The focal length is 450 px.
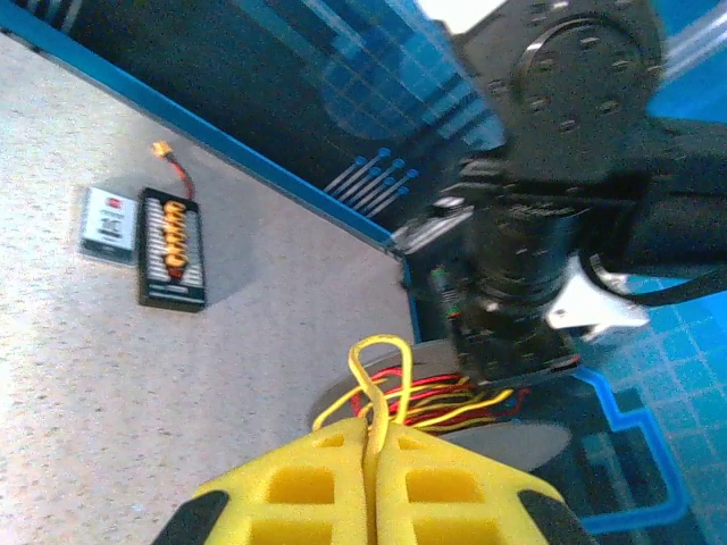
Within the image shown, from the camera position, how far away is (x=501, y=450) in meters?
0.300

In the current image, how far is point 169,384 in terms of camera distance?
0.432 m

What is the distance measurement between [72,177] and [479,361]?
450mm

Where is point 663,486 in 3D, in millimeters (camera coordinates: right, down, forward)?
(335, 235, 493)

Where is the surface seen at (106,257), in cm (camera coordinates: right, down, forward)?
(-25.6, -2.0, 43.7)

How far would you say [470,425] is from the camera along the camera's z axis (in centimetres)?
29.5

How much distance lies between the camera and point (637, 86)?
0.149 metres

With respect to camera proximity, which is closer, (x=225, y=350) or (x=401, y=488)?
(x=401, y=488)

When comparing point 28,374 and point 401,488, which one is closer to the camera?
point 401,488

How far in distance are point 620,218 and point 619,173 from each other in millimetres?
22

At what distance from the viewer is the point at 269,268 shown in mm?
608

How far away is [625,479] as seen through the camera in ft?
1.710

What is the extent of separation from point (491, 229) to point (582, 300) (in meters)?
0.115

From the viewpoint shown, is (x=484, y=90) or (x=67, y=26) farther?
(x=67, y=26)

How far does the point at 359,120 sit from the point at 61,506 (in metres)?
0.596

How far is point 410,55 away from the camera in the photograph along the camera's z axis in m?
0.614

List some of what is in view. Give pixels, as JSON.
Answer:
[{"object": "yellow strand", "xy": [369, 369]}]

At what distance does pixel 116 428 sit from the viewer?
0.380m
